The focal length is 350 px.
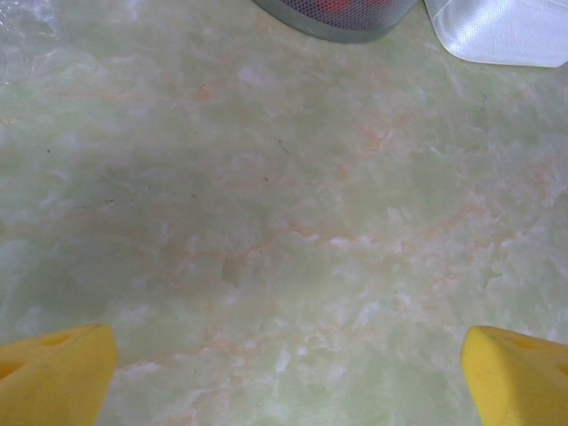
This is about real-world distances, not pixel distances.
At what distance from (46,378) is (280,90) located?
0.256m

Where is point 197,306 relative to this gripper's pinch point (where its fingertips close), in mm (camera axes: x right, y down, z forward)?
(-54, 28, 118)

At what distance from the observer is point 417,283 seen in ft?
0.900

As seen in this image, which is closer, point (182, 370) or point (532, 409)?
point (532, 409)

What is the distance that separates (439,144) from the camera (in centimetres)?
33.1

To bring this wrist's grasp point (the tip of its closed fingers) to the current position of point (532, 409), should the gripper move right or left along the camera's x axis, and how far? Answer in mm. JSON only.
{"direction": "right", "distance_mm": 48}

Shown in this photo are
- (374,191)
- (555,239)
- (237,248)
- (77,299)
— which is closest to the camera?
(77,299)

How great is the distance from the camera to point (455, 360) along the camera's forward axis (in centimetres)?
26.6

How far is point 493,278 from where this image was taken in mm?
304

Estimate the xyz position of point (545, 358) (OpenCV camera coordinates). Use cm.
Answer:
(5.4, 3.0, 7.1)

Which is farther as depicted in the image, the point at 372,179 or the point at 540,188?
the point at 540,188

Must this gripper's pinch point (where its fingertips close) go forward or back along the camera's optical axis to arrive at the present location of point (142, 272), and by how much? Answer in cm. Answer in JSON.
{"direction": "forward", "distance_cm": 11.3}

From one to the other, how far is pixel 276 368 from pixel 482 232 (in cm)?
22.5

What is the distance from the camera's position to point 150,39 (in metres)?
0.256

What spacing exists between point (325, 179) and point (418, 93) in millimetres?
152

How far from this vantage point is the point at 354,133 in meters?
0.297

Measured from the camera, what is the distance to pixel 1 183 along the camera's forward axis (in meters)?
0.196

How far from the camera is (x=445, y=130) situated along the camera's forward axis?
1.116 feet

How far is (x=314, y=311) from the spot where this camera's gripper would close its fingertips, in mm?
149

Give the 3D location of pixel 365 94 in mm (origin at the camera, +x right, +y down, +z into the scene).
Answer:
(74, -107, 315)

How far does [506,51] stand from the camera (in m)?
0.377

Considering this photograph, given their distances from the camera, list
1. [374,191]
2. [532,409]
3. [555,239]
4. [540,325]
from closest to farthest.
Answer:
[532,409]
[374,191]
[540,325]
[555,239]

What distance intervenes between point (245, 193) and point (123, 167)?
8.1 centimetres

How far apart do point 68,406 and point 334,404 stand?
7.34 inches

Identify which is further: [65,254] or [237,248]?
[237,248]

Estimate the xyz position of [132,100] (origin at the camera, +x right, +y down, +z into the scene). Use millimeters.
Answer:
(-104, -77, 237)

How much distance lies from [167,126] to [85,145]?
0.053 m
